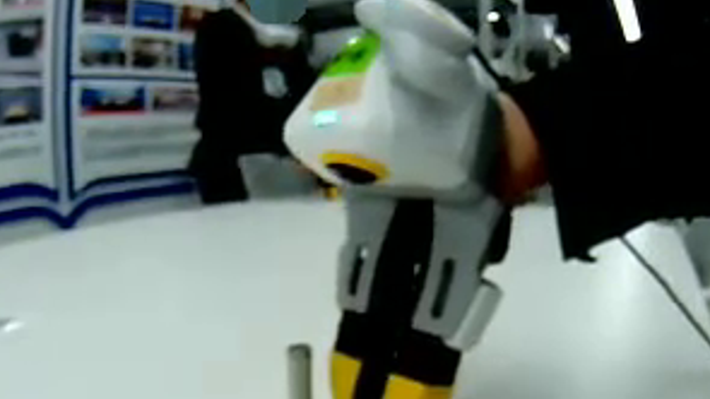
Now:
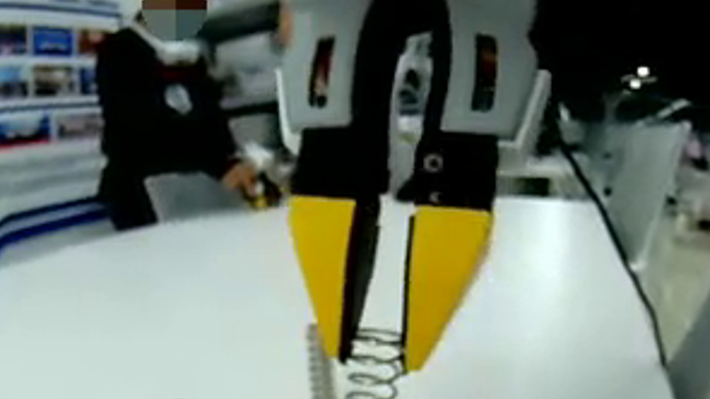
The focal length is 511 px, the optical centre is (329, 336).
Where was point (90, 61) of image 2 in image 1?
[189, 37]
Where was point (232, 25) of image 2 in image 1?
[331, 15]
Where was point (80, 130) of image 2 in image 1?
[175, 104]
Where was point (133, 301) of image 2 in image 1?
[228, 270]
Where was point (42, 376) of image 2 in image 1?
[140, 326]
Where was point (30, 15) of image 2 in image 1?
out of view
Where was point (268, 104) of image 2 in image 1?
hidden
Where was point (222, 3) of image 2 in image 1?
out of view
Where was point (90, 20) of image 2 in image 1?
out of view
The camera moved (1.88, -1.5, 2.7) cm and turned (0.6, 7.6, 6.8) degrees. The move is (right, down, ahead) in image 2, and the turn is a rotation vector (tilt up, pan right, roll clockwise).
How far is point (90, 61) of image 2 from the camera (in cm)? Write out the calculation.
Same point in image 1: (189, 37)
Lens distortion: too large to triangulate
Depth: about 212.5 cm
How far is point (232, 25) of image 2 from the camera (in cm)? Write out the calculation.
Same point in image 1: (331, 15)
Lens distortion: too large to triangulate
Depth: about 250.5 cm
